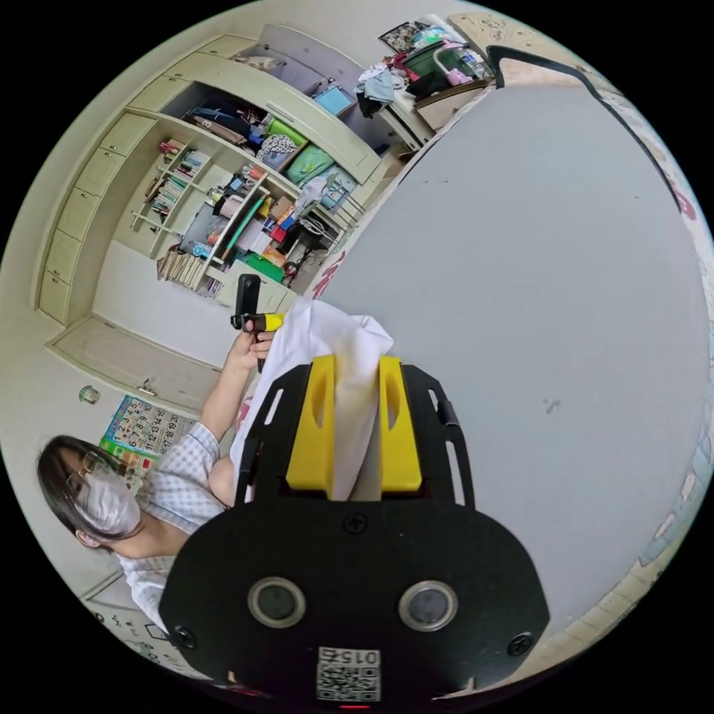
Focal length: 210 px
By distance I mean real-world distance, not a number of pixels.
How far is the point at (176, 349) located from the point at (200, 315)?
2.0 feet
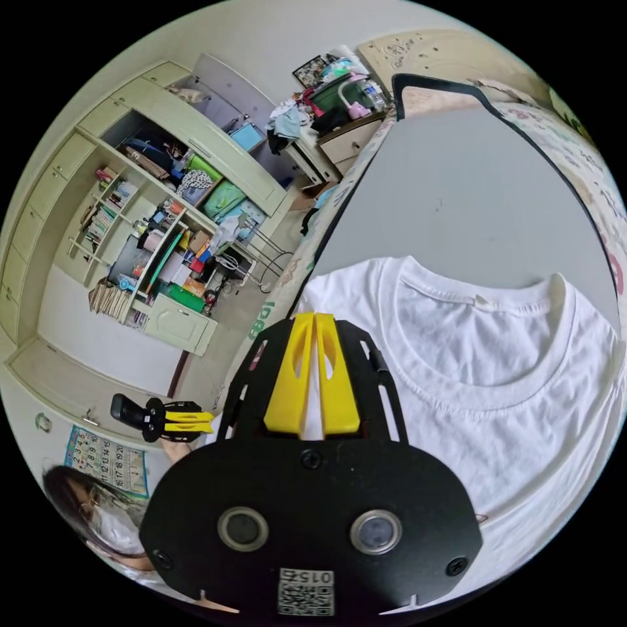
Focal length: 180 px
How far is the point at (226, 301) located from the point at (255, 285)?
1.9 feet
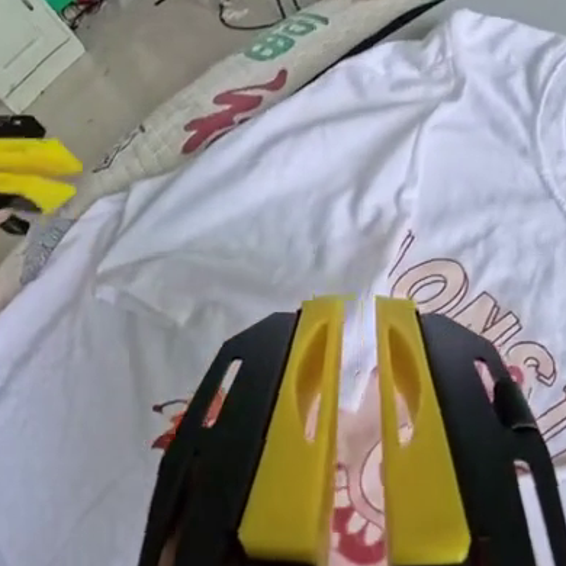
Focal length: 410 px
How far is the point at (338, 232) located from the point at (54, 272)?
0.8 feet
